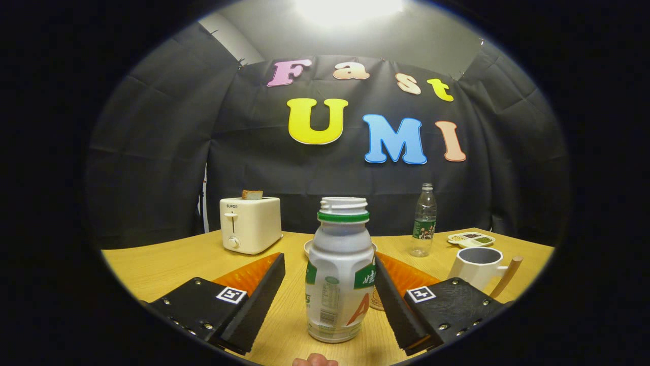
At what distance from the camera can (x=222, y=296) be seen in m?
0.055

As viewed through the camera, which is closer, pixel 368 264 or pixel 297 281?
pixel 368 264

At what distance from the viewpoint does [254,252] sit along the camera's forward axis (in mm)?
347

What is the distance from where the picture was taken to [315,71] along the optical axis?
797mm

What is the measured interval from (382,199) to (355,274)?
27.61 inches

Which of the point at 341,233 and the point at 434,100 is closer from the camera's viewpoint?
the point at 341,233

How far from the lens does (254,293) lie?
0.236 feet

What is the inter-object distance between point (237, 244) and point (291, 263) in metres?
0.140

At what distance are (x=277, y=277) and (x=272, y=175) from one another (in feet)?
2.293

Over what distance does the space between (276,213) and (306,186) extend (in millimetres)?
293

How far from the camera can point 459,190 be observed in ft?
2.487

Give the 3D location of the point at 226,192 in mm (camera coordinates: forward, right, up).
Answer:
(738, -533, -17)

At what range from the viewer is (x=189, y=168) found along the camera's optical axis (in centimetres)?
60.7

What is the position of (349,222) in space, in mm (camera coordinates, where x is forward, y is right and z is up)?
(105, 12, -25)

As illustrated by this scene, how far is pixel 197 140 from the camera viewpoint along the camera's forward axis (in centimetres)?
62.9

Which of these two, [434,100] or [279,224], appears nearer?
[279,224]

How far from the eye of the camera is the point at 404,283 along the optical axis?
84 mm
